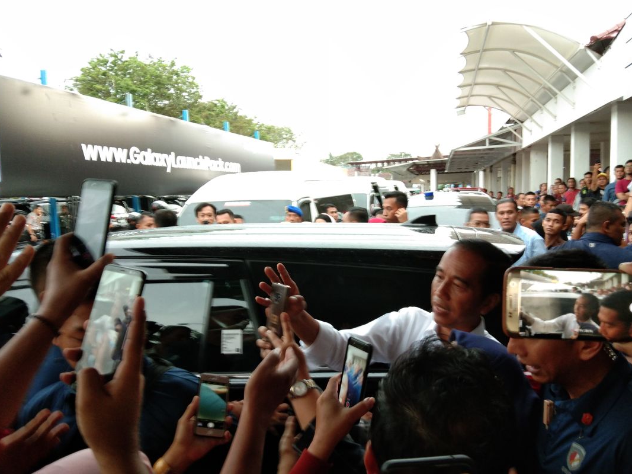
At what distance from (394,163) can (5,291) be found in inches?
1894

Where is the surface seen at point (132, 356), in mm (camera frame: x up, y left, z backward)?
(-240, 366, -1143)

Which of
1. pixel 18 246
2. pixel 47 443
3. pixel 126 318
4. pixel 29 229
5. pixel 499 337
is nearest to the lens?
pixel 126 318

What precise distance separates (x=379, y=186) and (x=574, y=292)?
39.4 ft

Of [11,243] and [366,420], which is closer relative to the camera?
[11,243]

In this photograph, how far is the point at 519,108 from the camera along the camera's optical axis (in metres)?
23.1

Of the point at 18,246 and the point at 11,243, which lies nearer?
the point at 11,243

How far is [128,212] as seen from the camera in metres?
13.7

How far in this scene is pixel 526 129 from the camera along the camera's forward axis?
2584cm

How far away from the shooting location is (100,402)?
1112 mm

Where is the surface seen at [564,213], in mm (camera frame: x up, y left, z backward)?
(239, -2478, -5580)

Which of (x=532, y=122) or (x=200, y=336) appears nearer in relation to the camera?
(x=200, y=336)

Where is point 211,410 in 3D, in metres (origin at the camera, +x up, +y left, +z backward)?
(-0.53, 0.32, -1.74)

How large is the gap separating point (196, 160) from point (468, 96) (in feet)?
39.5

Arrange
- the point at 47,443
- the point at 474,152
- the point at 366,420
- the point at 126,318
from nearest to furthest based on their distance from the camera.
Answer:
1. the point at 126,318
2. the point at 47,443
3. the point at 366,420
4. the point at 474,152

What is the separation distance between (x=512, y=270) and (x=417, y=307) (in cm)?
153

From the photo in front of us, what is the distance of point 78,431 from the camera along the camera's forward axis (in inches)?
75.6

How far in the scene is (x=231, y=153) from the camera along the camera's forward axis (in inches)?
797

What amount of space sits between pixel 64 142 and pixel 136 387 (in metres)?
11.4

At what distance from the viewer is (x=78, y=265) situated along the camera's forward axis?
1385 mm

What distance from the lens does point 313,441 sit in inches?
55.2

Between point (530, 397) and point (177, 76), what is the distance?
34326 millimetres

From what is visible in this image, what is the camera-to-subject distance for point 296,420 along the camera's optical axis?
5.80 ft
